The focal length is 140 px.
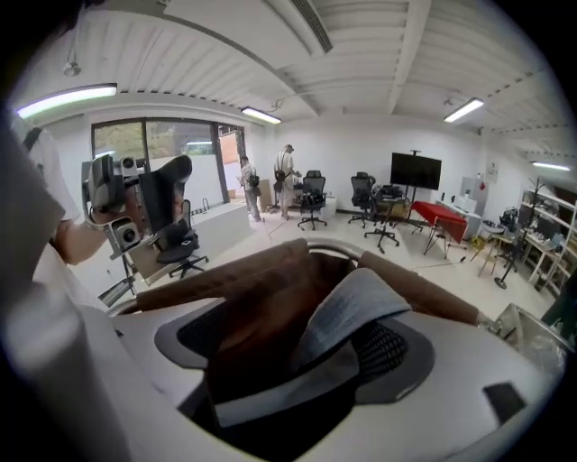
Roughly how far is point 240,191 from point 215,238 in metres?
2.00

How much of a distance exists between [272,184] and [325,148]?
1867 millimetres

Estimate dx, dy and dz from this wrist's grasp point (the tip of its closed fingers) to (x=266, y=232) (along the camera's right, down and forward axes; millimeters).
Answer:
(-583, -97, 2876)

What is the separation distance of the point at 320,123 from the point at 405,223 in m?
3.46

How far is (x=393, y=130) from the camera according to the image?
229.1 cm

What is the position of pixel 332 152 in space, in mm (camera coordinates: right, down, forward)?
(1028, -2132, 3172)

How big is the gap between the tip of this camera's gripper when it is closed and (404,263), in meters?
2.37

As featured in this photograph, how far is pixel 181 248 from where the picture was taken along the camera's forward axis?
137.5 cm

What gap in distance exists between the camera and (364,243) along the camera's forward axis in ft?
7.79

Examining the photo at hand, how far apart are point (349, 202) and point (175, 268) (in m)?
4.11

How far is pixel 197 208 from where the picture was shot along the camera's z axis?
2.52 m

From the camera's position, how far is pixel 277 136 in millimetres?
3506

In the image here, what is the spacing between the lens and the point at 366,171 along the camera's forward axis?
3.04 meters

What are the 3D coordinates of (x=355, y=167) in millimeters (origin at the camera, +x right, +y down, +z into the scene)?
(1610, -1721, 3101)

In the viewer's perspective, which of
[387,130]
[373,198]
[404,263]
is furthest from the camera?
[387,130]

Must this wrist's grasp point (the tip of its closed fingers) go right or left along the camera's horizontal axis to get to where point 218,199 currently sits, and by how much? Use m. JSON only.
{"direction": "left", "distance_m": 1.788}

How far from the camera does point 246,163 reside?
289.0cm

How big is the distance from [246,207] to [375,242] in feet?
8.91

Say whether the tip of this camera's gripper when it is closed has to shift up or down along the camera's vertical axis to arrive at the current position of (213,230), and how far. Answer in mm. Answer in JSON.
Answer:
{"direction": "up", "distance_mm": 120}

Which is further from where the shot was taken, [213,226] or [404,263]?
[213,226]

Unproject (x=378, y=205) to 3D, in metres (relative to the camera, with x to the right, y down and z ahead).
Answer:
(1.463, -0.500, 2.084)

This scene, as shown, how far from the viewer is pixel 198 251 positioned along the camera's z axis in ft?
6.49

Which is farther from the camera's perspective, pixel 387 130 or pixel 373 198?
pixel 387 130

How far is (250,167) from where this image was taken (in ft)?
9.39

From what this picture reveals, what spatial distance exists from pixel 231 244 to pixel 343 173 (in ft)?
10.56

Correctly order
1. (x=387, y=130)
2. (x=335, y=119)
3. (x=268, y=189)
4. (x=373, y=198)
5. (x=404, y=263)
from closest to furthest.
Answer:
(x=404, y=263) < (x=373, y=198) < (x=387, y=130) < (x=335, y=119) < (x=268, y=189)

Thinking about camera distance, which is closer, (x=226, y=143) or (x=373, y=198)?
(x=373, y=198)
